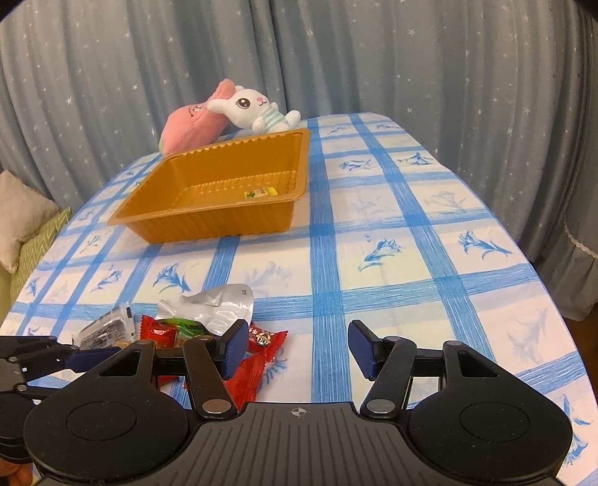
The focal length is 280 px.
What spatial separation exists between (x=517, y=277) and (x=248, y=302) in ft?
0.85

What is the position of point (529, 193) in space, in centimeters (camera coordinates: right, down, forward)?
(91.1, -25.9, 80.3)

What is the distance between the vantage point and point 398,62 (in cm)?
64.6

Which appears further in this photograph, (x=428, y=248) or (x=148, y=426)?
(x=428, y=248)

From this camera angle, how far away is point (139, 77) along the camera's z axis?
0.64m

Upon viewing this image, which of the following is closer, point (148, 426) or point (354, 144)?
point (148, 426)

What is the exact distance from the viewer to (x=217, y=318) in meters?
0.21

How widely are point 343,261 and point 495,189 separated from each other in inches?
40.04

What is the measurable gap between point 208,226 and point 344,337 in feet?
0.69

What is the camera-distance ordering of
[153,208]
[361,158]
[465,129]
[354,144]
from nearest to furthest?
[153,208]
[361,158]
[354,144]
[465,129]

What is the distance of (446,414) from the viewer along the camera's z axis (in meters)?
0.05

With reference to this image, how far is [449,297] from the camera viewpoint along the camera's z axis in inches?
8.70

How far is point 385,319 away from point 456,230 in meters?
0.15

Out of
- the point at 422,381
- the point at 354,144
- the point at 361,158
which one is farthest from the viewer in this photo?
the point at 354,144

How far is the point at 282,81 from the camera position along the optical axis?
696mm

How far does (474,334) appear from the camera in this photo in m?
0.19

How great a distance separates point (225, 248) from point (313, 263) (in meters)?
0.11

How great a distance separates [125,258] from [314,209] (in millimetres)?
279

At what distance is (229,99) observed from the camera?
1.674ft

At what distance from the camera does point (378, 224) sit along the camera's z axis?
1.033 ft

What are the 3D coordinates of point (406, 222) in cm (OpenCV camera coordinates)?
(12.6, -4.2, 30.9)

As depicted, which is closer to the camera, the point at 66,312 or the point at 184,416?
the point at 184,416

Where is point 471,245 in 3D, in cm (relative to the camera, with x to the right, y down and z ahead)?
(18.8, -1.4, 26.2)
